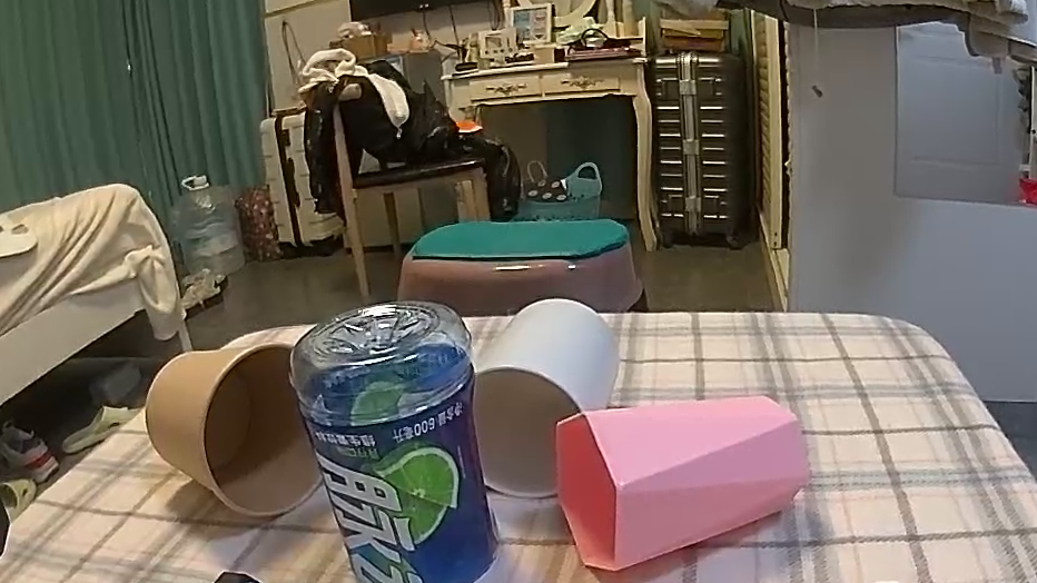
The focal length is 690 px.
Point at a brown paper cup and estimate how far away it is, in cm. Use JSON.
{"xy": [263, 437], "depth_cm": 36.7}
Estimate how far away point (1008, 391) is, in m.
1.29
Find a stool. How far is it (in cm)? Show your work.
Position in the image: (480, 267)
Edge pixels: (401, 269), (633, 265)
Size in the image = √((633 - 401)² + (269 - 265)²) = 232 px
Physical size ≈ 31.5 cm
Depth = focal length · physical size / size in the image = 690 · 31.5 / 232 = 93.7 cm
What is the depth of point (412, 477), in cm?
24.4
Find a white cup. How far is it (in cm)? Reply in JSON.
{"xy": [547, 367], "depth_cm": 30.9}
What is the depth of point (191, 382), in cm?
31.0
